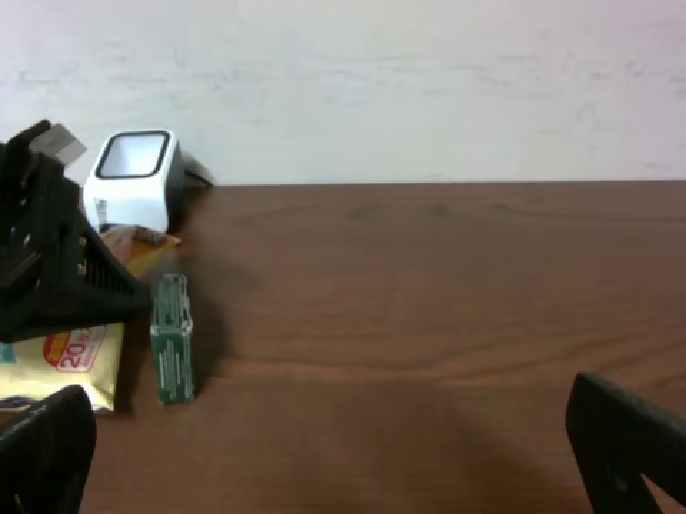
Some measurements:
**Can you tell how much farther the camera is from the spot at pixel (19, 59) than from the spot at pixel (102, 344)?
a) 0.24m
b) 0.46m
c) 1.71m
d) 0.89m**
a)

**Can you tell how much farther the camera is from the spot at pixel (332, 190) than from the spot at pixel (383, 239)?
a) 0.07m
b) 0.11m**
b)

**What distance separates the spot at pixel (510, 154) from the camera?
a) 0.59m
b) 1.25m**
a)

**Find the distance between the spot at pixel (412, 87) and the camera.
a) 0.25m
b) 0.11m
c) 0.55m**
c)

